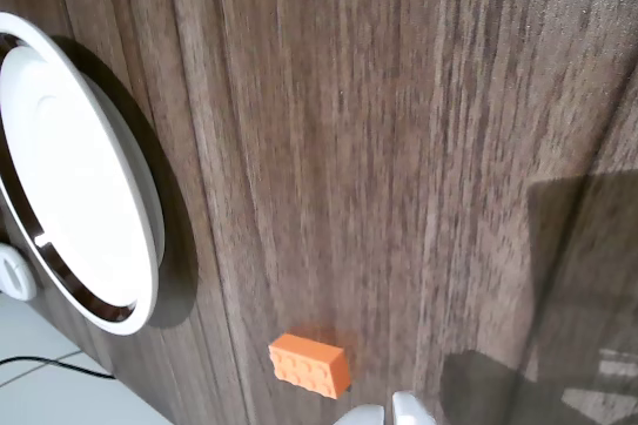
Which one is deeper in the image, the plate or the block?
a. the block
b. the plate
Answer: b.
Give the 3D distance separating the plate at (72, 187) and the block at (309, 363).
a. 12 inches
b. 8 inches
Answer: b.
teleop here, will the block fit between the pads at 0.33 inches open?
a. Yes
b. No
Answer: b.
